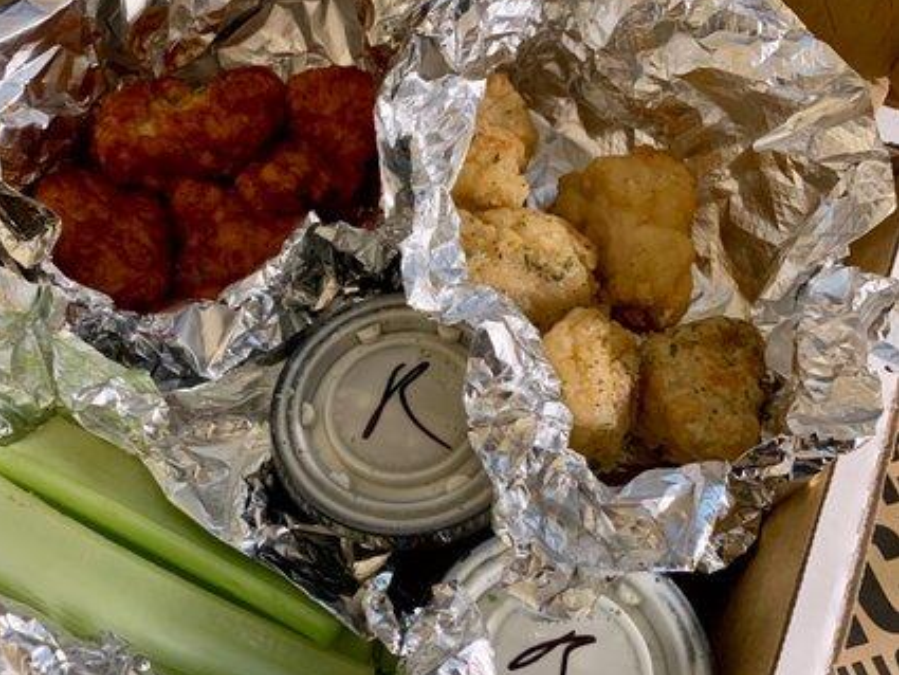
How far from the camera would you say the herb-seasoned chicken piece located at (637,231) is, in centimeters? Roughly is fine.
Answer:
59
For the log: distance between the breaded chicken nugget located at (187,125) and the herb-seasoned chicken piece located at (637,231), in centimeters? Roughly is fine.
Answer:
15
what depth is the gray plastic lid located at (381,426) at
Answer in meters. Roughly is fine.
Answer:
0.57
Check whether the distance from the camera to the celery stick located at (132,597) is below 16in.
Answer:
no
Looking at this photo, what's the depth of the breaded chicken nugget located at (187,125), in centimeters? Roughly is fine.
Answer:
62
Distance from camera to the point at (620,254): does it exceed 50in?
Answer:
no
